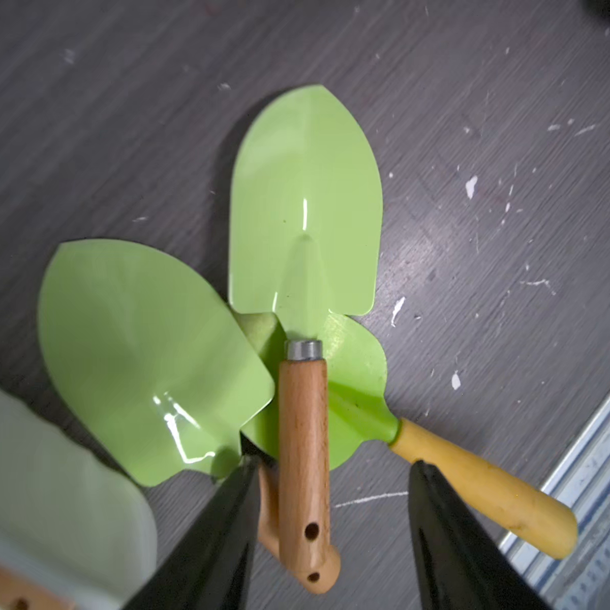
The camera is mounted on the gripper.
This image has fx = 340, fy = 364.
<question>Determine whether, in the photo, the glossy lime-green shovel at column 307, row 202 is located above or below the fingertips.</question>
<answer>above</answer>
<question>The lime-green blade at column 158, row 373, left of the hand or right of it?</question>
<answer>left</answer>
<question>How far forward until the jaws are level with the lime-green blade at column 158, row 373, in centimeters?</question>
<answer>4.6 centimeters</answer>
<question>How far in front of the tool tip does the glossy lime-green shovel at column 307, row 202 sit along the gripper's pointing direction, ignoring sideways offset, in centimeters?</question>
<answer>8.4 centimeters</answer>
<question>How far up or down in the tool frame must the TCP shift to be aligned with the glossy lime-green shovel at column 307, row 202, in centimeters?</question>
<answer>5.5 centimeters up</answer>
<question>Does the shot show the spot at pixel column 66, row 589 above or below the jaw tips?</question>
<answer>below</answer>
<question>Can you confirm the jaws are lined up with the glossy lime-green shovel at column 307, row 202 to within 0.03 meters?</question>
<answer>no</answer>
